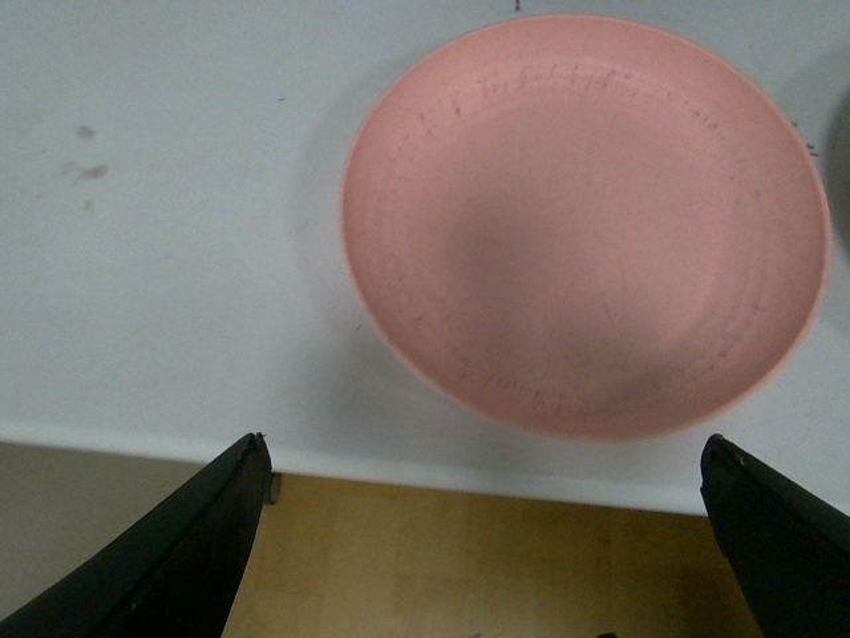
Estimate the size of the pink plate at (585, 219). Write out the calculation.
True size ≈ 22.0 cm
Opposite edges: (352, 150), (816, 304)
Size in the image = sqrt((816 - 352)^2 + (304 - 150)^2) = 489 px
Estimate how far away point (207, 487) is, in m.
0.08
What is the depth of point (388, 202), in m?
0.27
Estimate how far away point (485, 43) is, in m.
0.28
